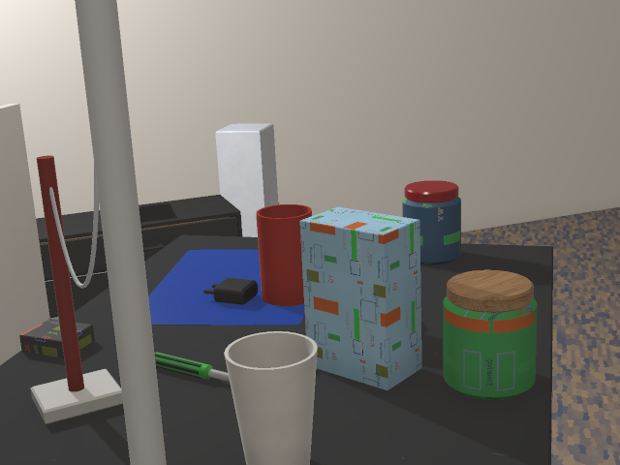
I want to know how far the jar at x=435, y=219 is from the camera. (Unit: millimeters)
1187
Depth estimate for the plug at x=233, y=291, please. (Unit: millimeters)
1092
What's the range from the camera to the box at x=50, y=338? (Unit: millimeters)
968
